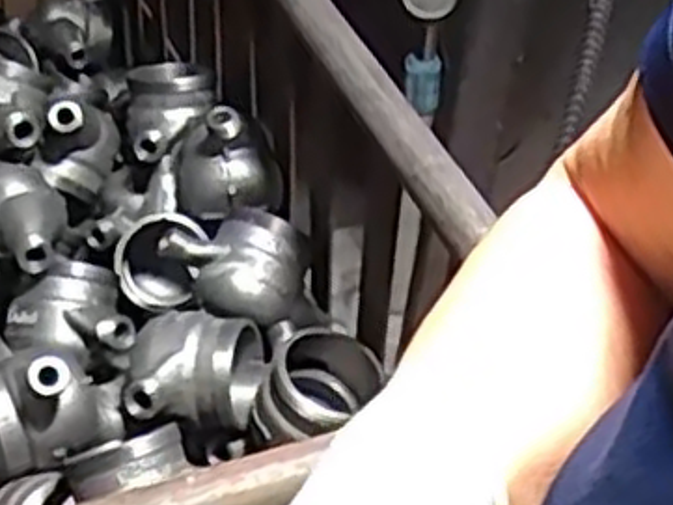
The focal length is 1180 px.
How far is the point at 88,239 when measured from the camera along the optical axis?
3.477ft

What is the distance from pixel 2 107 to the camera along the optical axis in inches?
39.25

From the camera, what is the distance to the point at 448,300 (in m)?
0.386

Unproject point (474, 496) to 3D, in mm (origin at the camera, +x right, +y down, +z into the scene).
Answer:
(34, 60, 295)

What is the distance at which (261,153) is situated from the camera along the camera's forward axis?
1.021m

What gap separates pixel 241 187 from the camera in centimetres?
100.7

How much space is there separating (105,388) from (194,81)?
305 mm

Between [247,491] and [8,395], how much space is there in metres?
0.364

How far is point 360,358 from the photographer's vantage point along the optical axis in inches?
35.58

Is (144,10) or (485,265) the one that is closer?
(485,265)

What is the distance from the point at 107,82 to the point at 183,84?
369 millimetres

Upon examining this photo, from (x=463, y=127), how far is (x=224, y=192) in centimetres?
21.0

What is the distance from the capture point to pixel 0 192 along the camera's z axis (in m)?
0.952

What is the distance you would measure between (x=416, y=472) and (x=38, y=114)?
78.5 cm

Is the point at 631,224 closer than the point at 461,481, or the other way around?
the point at 461,481

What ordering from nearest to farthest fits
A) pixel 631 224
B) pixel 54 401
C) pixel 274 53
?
1. pixel 631 224
2. pixel 54 401
3. pixel 274 53

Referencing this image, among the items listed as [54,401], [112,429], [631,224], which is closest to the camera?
[631,224]

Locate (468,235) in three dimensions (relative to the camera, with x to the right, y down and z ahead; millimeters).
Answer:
(76, -10, 684)

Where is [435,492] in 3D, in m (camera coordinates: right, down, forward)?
(0.024, 0.059, 0.293)

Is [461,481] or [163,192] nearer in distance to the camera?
[461,481]

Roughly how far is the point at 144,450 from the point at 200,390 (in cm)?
8.8

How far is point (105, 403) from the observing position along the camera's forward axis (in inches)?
37.35

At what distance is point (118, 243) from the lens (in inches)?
41.05
